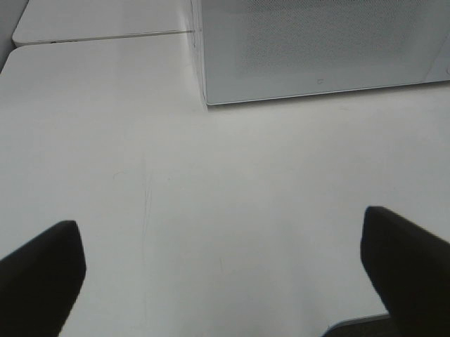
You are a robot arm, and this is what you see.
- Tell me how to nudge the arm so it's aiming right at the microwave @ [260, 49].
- right 54 mm / up 38 mm
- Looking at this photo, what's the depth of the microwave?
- 460 mm
